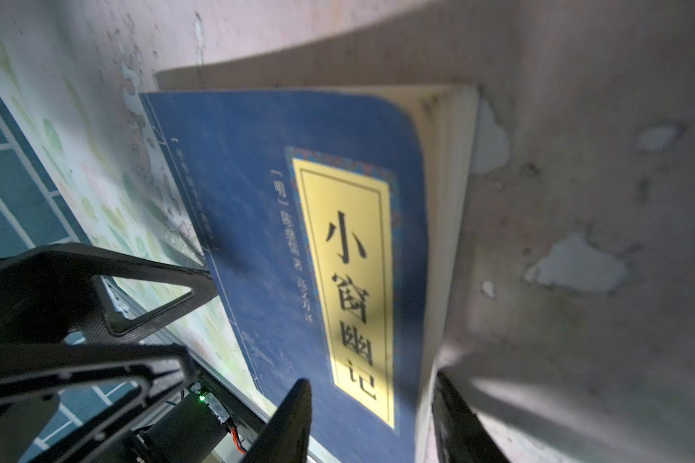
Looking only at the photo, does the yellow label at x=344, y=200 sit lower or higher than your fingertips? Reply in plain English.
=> The yellow label at x=344, y=200 is higher in the photo.
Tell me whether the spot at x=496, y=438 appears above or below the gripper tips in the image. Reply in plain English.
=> The spot at x=496, y=438 appears below the gripper tips in the image.
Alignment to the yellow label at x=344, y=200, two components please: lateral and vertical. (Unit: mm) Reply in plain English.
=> Roughly 4 millimeters to the left and 69 millimeters up.
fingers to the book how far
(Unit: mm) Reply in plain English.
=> Something like 73 millimeters.
